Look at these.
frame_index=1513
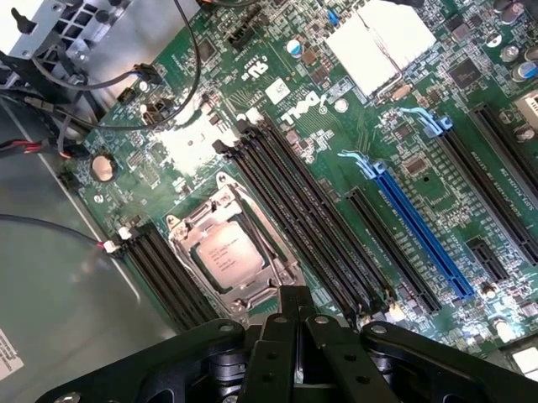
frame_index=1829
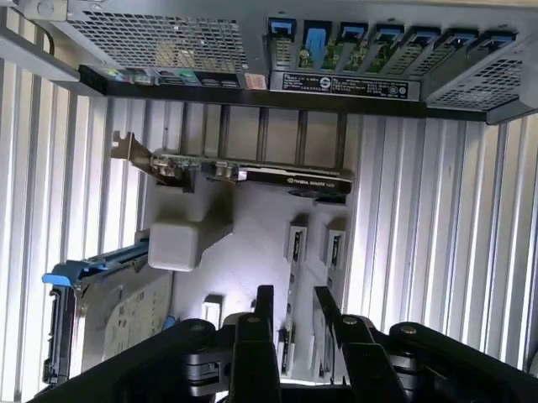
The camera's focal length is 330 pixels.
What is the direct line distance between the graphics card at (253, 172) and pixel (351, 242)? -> 14.0cm
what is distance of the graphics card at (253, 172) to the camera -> 25.4cm
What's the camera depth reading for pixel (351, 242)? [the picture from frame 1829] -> 33.6cm
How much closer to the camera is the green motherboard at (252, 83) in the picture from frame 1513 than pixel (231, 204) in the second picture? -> 11.6cm
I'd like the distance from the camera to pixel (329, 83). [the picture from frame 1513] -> 20.0cm
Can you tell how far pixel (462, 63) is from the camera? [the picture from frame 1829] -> 23.9cm
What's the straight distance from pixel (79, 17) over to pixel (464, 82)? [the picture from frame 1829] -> 27.5cm
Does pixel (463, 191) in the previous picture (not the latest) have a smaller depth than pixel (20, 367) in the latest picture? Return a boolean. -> true
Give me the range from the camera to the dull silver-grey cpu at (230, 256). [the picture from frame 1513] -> 23.6cm
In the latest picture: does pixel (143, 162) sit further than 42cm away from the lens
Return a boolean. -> false
